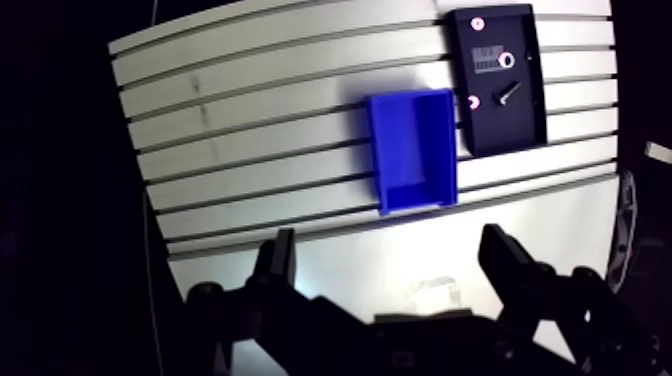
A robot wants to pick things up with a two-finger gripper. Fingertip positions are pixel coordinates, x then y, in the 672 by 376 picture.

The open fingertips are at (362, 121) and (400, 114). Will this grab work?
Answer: No

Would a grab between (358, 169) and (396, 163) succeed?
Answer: Yes

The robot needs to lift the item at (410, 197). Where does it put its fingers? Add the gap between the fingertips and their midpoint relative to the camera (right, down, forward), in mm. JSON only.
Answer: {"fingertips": [[425, 149], [462, 142]], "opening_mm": 53, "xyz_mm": [163, -61, 490]}

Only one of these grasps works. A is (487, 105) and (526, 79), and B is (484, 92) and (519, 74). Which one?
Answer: A

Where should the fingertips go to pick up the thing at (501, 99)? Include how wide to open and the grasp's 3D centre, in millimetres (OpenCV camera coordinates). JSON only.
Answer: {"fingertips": [[500, 82], [513, 102]], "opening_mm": 36, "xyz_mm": [270, -145, 498]}

